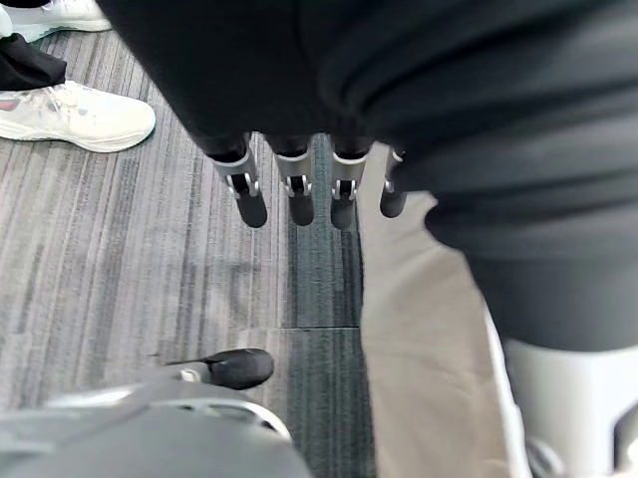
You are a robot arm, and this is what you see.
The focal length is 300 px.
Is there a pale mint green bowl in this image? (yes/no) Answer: No.
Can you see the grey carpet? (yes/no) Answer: Yes.
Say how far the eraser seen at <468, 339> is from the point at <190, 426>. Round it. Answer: No eraser visible.
